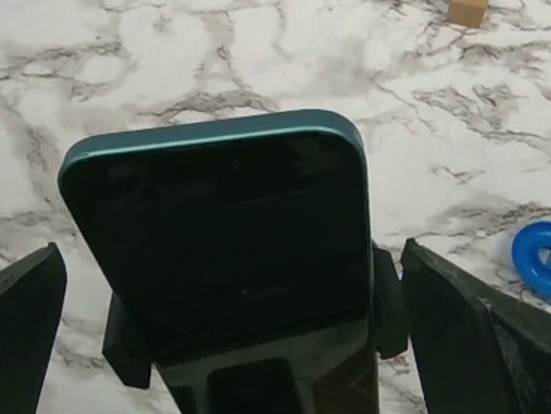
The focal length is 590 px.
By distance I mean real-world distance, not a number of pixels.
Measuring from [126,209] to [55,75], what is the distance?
0.38m

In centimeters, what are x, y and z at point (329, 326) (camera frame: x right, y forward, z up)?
(1.4, 15.8, -3.2)

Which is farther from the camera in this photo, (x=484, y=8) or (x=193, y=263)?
(x=484, y=8)

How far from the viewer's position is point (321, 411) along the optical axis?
7.15 inches

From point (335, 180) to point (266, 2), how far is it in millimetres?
371

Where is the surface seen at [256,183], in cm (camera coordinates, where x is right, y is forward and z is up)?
(-0.4, 12.7, 0.5)

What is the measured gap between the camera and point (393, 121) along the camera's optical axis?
0.42m

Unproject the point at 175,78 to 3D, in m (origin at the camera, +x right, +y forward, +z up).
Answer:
(-0.078, 0.450, 0.100)

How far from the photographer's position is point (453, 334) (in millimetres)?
110

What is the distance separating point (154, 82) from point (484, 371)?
15.65 inches

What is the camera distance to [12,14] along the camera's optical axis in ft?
1.61

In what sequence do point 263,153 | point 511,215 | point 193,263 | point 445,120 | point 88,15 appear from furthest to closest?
point 88,15, point 445,120, point 511,215, point 193,263, point 263,153

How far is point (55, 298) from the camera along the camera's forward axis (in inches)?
5.70

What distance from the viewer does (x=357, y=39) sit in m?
0.44

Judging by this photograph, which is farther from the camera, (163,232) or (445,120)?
(445,120)

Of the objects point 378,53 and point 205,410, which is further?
point 378,53

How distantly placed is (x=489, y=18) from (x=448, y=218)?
0.521 ft

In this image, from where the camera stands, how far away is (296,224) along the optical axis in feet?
0.44

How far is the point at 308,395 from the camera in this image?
17.7 centimetres

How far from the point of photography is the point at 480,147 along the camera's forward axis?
0.40 m

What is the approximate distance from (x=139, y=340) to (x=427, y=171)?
284 millimetres

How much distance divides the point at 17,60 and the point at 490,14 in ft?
1.24

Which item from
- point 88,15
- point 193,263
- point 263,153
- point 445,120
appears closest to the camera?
point 263,153
